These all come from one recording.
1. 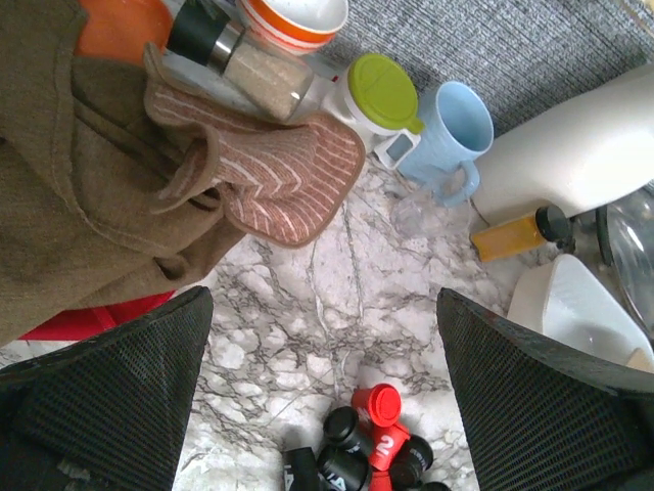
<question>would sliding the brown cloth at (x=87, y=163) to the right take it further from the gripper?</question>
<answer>no</answer>
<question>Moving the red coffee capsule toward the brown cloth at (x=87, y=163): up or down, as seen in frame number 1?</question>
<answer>up</answer>
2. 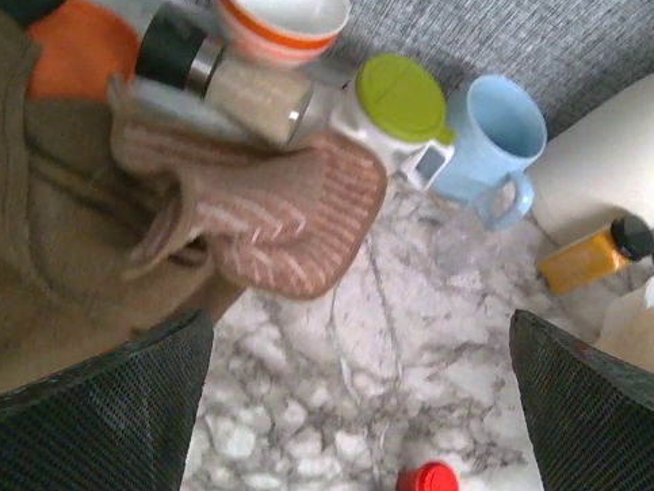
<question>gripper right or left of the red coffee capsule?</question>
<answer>left</answer>
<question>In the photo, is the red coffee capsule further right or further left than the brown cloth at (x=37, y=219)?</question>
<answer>right</answer>
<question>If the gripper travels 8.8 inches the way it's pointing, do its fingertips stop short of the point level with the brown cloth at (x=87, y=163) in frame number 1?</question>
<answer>no</answer>
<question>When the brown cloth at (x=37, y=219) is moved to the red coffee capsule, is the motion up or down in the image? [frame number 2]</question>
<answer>down</answer>
